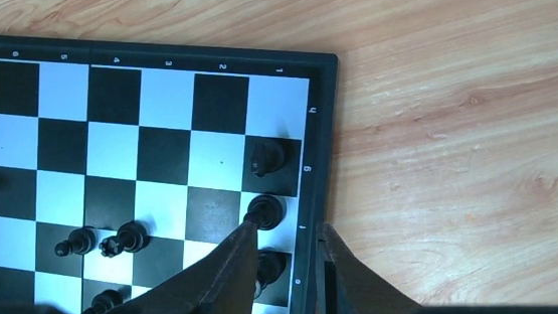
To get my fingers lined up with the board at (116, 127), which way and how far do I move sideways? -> Maybe 10.2cm to the left.
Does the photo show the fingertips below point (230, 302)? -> No.
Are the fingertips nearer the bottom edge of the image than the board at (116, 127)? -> Yes.
